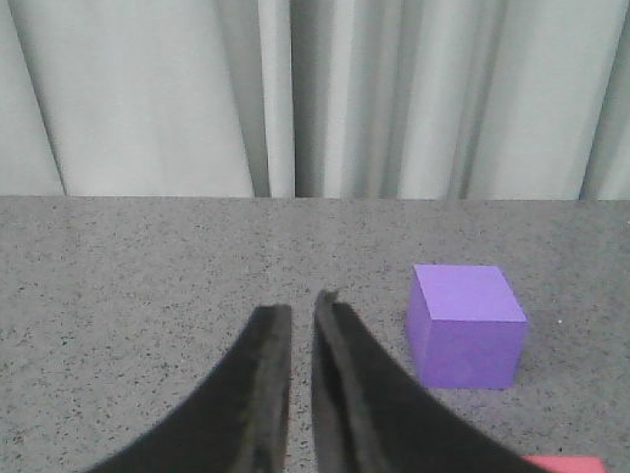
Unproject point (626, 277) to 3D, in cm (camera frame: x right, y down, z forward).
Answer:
(26.9, 3.5, 53.1)

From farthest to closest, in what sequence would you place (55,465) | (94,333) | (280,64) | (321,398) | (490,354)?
1. (280,64)
2. (94,333)
3. (490,354)
4. (55,465)
5. (321,398)

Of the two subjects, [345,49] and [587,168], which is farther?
[587,168]

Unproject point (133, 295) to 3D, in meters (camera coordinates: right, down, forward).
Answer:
(-0.147, 0.048, 0.485)

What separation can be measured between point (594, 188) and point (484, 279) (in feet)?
1.045

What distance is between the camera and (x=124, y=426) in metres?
0.378

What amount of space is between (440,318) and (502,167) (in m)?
0.323

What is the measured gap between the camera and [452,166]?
639 mm

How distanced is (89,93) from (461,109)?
0.371 m

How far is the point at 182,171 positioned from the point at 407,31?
267mm

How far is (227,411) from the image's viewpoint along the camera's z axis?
74mm

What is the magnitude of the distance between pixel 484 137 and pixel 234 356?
1.982 feet

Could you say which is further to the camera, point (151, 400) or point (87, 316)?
point (87, 316)

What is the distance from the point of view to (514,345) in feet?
1.287

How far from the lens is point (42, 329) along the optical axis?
448 mm

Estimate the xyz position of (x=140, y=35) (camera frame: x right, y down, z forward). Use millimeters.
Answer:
(-162, -186, 544)

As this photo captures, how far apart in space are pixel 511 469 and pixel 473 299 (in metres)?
0.345

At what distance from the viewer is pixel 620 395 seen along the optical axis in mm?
415

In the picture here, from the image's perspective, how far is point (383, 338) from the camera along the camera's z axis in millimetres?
450

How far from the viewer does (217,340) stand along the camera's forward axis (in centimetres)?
44.4

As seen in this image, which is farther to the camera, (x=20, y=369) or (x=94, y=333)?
(x=94, y=333)

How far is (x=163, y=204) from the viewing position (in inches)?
24.05

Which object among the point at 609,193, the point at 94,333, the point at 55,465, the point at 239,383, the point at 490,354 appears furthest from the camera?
the point at 609,193
